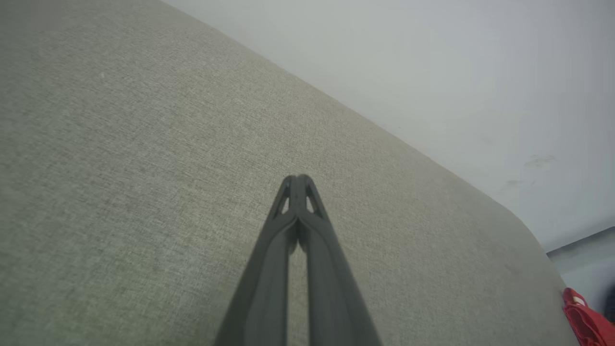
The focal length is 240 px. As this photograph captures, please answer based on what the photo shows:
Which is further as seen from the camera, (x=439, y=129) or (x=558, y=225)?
(x=558, y=225)

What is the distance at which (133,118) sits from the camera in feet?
0.629

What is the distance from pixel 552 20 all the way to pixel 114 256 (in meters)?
0.804

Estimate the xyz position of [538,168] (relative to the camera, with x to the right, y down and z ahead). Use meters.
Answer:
(0.709, 0.012, 0.689)

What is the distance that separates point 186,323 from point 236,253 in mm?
50

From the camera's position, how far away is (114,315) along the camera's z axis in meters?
0.120

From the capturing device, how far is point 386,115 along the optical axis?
2.119 feet

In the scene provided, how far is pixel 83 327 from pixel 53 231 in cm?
5.5

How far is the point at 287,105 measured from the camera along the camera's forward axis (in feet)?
1.079

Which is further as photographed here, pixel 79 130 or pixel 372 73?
pixel 372 73

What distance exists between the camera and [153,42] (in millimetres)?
275

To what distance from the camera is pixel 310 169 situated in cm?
26.2

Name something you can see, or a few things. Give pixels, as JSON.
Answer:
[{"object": "garment", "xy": [588, 321]}]

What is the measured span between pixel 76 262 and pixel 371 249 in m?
0.222

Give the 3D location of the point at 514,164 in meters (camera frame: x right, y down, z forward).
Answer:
(0.630, 0.000, 0.691)

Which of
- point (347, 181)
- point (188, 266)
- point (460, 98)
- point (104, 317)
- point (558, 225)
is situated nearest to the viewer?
point (104, 317)

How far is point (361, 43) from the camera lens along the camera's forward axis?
54.3cm

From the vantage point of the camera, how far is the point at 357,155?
1.083 ft
